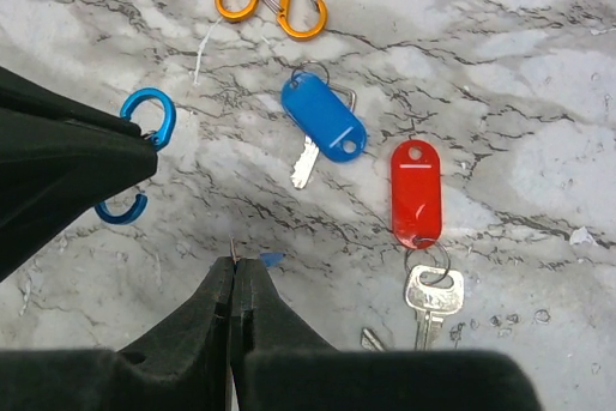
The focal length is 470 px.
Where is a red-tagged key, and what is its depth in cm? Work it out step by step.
Position in the image: (416, 167)
Edge pixels: (415, 140), (417, 248)
Size in pixels = √((417 - 415)² + (248 - 140)²) = 108 px
True size ≈ 4.8 cm
Depth = focal length × true size / size in pixels = 470 × 4.8 / 108 = 20.9 cm
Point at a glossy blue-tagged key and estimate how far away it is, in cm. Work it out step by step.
Position in the image: (314, 107)
Edge pixels: (289, 79), (357, 155)
Size in pixels = √((357 - 289)² + (155 - 79)²) = 102 px
True size ≈ 4.8 cm
Depth = focal length × true size / size in pixels = 470 × 4.8 / 102 = 22.1 cm
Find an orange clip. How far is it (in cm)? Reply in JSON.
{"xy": [279, 7], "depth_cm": 22.6}
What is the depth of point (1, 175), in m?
0.121
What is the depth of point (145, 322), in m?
0.236
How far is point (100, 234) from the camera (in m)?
0.244
